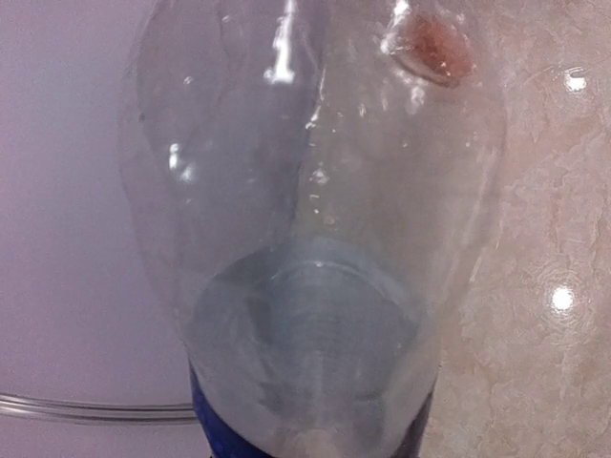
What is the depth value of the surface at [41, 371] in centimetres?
43.6
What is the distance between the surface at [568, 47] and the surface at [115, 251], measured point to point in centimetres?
70.1
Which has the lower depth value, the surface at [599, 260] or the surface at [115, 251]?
surface at [599, 260]
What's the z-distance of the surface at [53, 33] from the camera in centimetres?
39.2
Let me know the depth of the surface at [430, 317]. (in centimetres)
34.5
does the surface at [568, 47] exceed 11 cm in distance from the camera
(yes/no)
yes
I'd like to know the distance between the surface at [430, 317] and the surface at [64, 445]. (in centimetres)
60.4
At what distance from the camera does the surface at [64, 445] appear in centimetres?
37.9
